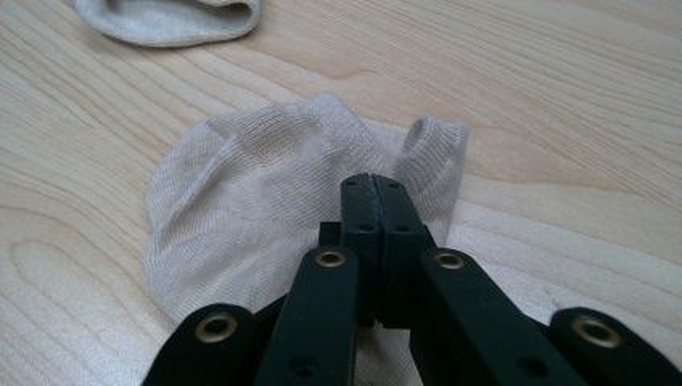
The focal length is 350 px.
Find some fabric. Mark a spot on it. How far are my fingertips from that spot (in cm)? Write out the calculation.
Where the fingertips would meet: at (368, 213), depth ≈ 11.2 cm
Fabric: at (155, 23), depth ≈ 14.7 cm
Forward = object depth - fingertip depth = 14.7 - 11.2 = 3.5 cm
Right of the fingertips ≈ -8.8 cm
Down from the fingertips ≈ -7.9 cm
Total distance = sqrt(forward^2 + right^2 + down^2) = sqrt(3.5^2 + (-8.8)^2 + (-7.9)^2) = 12.3 cm
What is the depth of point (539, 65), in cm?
15.2
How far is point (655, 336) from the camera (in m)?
0.100
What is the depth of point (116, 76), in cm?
14.4
